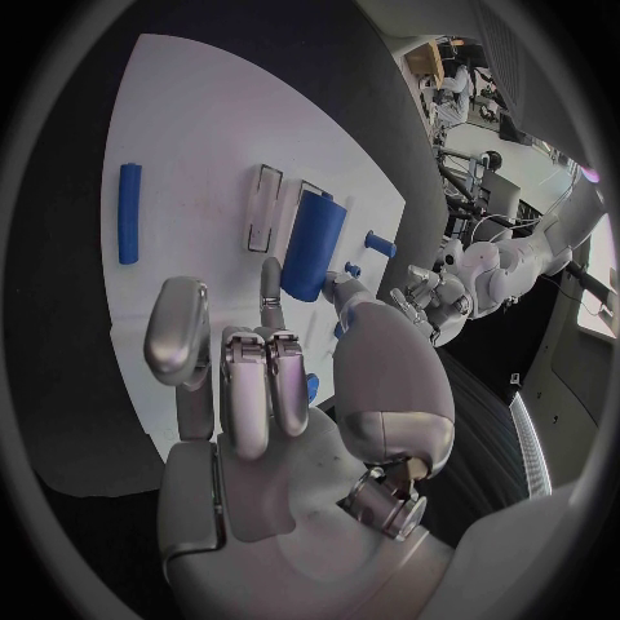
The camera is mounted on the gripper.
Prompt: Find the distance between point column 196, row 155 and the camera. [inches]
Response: About 3.4 in

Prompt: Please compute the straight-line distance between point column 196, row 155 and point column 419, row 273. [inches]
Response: About 13.0 in

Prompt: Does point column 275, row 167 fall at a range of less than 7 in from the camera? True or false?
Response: True

